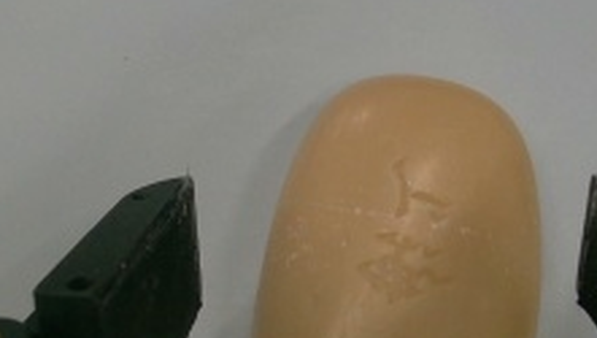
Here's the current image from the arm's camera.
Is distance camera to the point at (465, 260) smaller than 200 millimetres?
Yes.
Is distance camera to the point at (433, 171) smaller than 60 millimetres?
No.
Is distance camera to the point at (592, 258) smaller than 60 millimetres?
No.
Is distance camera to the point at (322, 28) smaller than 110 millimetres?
No.
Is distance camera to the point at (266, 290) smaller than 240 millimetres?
Yes.
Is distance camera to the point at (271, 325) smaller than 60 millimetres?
No.
